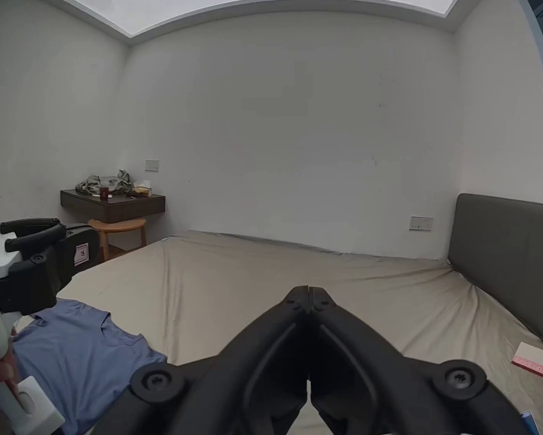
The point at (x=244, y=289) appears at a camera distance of 0.93 m.
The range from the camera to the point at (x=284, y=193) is 1.51 m.
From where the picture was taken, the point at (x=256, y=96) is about 1.45 m away.
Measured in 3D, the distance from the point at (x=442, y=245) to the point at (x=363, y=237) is 0.63 m.
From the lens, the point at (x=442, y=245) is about 1.26 m away.
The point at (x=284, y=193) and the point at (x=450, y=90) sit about 1.49 m from each other.
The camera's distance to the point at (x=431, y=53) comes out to 1.03 m.
